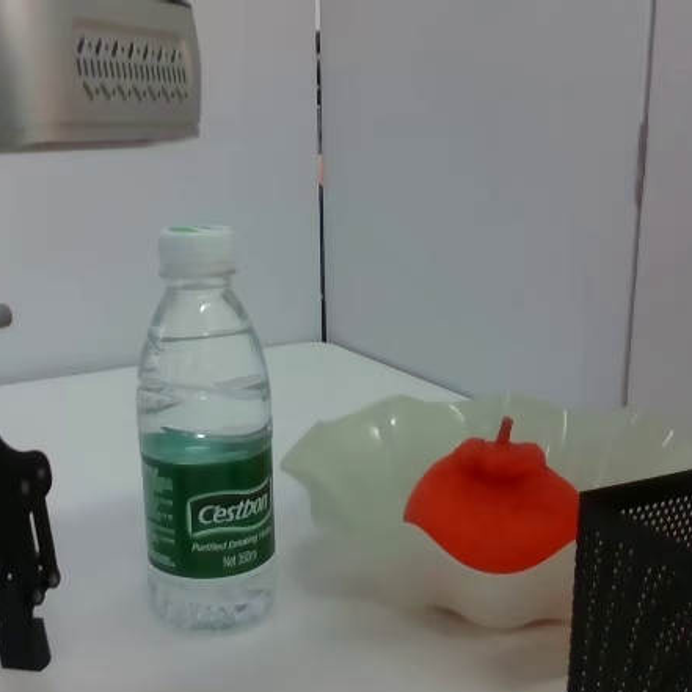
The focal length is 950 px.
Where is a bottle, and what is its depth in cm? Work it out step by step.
Pixel: (206, 441)
Opposite edges: (197, 228), (212, 630)
Apparent size = √((212 - 197)² + (630 - 228)²) = 402 px
True size ≈ 17.7 cm
Depth = focal length × true size / apparent size = 950 × 17.7 / 402 = 41.8 cm
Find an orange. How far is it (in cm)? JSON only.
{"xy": [491, 499], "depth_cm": 43.0}
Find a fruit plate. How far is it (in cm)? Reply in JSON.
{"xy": [375, 455], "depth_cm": 54.0}
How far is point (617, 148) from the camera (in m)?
0.583
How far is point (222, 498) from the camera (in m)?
0.406
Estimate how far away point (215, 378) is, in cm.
39.8
